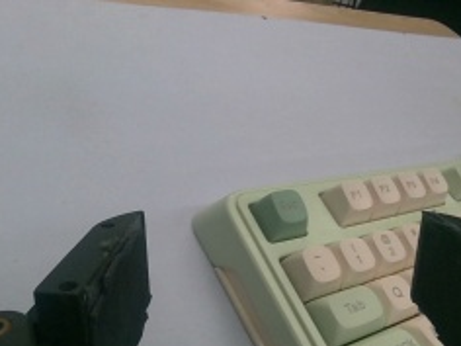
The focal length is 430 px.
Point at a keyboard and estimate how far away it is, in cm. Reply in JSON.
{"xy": [309, 243], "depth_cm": 17.1}
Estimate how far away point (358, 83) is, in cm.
36.1
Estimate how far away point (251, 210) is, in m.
0.173
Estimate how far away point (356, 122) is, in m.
0.315
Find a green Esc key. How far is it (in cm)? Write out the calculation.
Location: (280, 210)
Opposite edges: (259, 228), (303, 206)
Size in pixels = sqrt((303 - 259)^2 + (228 - 206)^2) = 49 px
Actual size ≈ 1.9 cm
Distance = focal length * actual size / size in pixels = 430 * 1.9 / 49 = 16.7 cm
